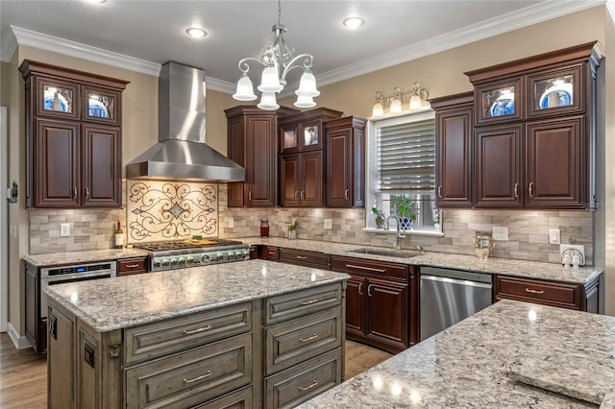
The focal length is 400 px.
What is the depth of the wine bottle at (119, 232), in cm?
450.4
